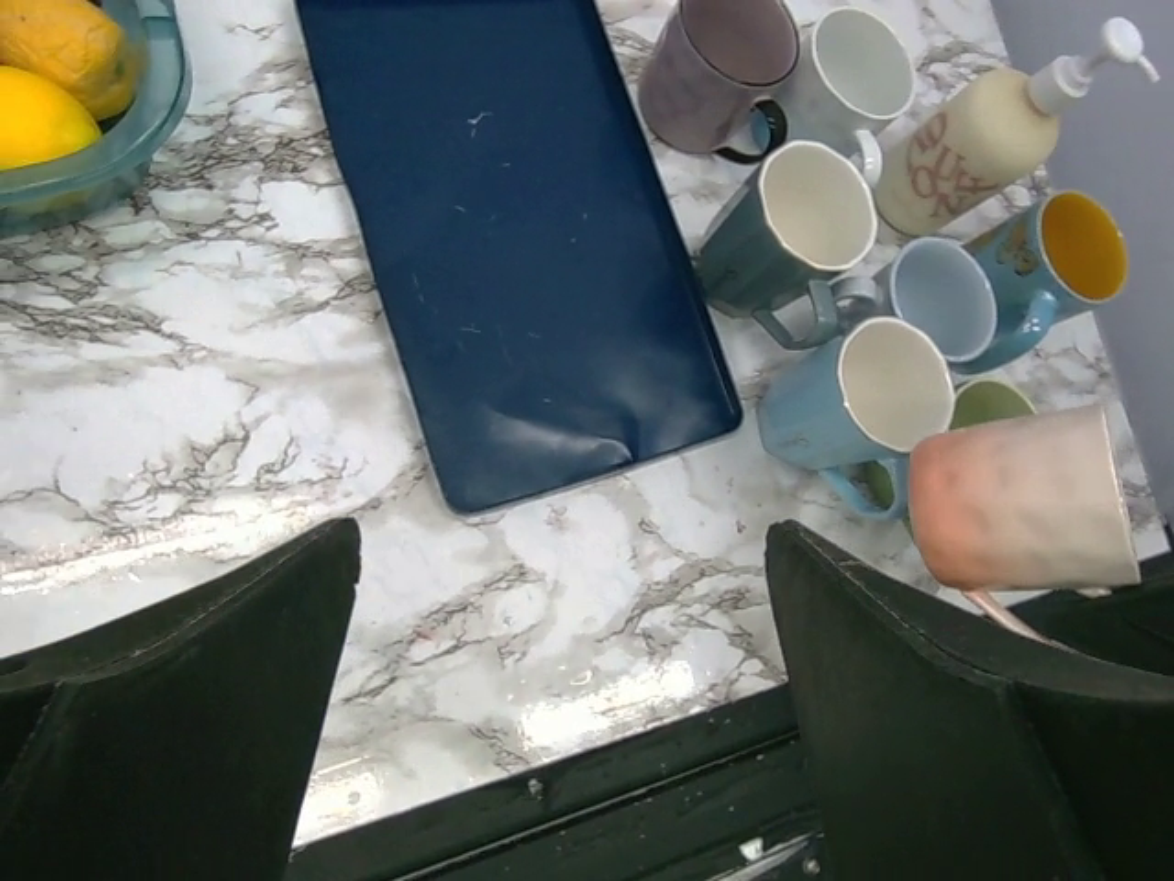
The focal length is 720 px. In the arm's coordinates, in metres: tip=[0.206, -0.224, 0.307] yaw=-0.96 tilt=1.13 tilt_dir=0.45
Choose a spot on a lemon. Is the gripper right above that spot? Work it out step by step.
Lemon: pixel (46, 123)
Going straight down, the gripper lands at: (414, 590)
Offset right in the image ≈ -0.196 m
Offset up in the image ≈ 0.218 m
Image right, in the arm's axes = (cos(yaw), sin(yaw)) = (cos(-0.96), sin(-0.96)) = (0.574, -0.819)
Image up, in the arm's axes = (-sin(yaw), cos(yaw)) = (0.819, 0.574)
Move = offset right · image right + offset up · image up = -0.196 · (0.574, -0.819) + 0.218 · (0.819, 0.574) = (0.066, 0.286) m
Target = tip + move = (0.206, -0.224) + (0.066, 0.286) = (0.272, 0.062) m
Length of the move = √(0.066² + 0.286²) = 0.294 m
Lined up (within 0.02 m)? 0.294 ≥ 0.02, so no
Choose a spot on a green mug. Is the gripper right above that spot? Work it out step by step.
Green mug: pixel (984, 399)
Going straight down, the gripper lands at: (414, 590)
Offset right in the image ≈ 0.367 m
Offset up in the image ≈ 0.132 m
Image right, in the arm's axes = (cos(yaw), sin(yaw)) = (cos(-0.96), sin(-0.96)) = (0.574, -0.819)
Image up, in the arm's axes = (-sin(yaw), cos(yaw)) = (0.819, 0.574)
Move = offset right · image right + offset up · image up = 0.367 · (0.574, -0.819) + 0.132 · (0.819, 0.574) = (0.319, -0.225) m
Target = tip + move = (0.206, -0.224) + (0.319, -0.225) = (0.525, -0.449) m
Length of the move = √(0.319² + (-0.225)²) = 0.390 m
Lined up (within 0.02 m)? 0.390 ≥ 0.02, so no
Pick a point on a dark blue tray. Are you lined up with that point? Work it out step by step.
Dark blue tray: pixel (543, 303)
Going straight down, the gripper lands at: (414, 590)
Offset right in the image ≈ 0.072 m
Offset up in the image ≈ 0.189 m
Image right, in the arm's axes = (cos(yaw), sin(yaw)) = (cos(-0.96), sin(-0.96)) = (0.574, -0.819)
Image up, in the arm's axes = (-sin(yaw), cos(yaw)) = (0.819, 0.574)
Move = offset right · image right + offset up · image up = 0.072 · (0.574, -0.819) + 0.189 · (0.819, 0.574) = (0.196, 0.050) m
Target = tip + move = (0.206, -0.224) + (0.196, 0.050) = (0.402, -0.174) m
Length of the move = √(0.196² + 0.050²) = 0.202 m
Lined up (within 0.02 m)? 0.202 ≥ 0.02, so no
